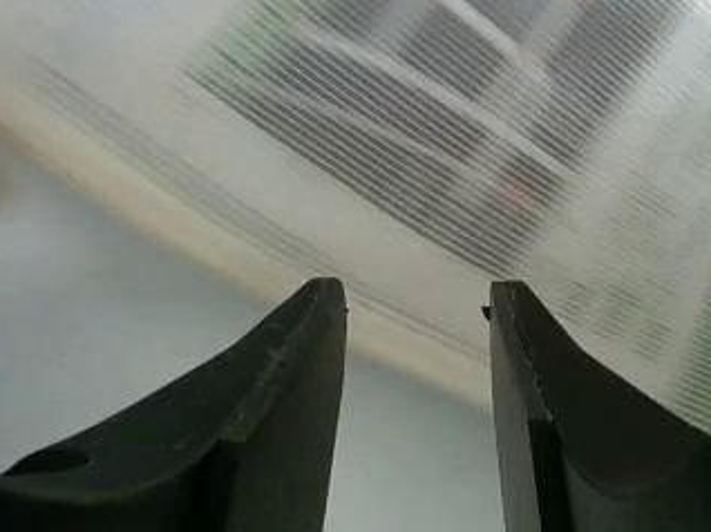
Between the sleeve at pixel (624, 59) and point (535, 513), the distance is 0.230 m.
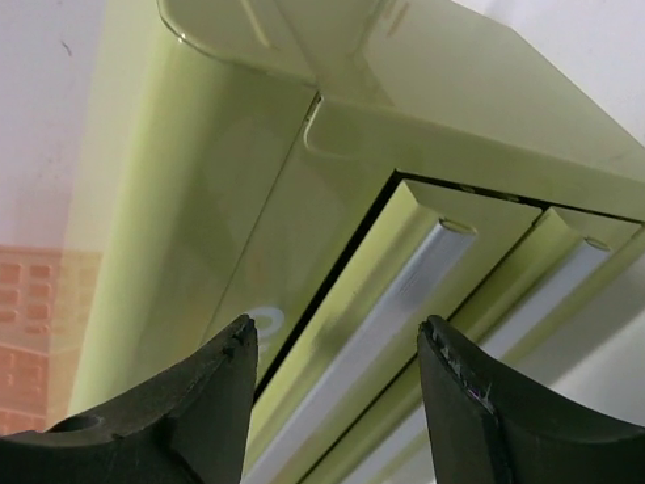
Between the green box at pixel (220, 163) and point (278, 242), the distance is 0.031 m.
